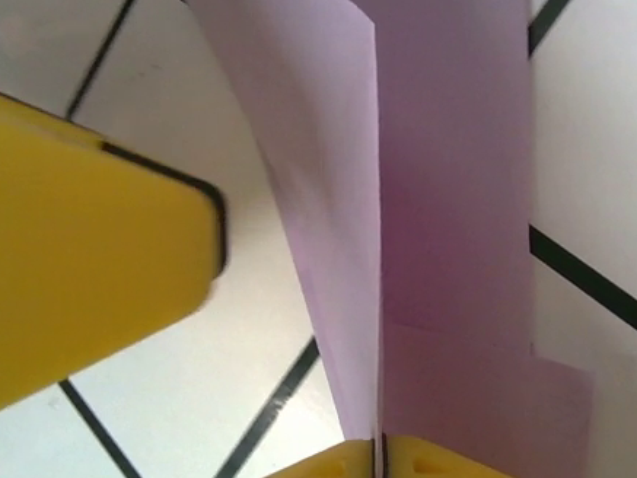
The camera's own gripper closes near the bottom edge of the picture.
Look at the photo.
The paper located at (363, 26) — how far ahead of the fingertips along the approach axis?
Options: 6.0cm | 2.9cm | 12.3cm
6.0cm
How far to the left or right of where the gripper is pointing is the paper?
0.3cm left.
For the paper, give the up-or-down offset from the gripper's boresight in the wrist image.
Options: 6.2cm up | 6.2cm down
6.2cm up
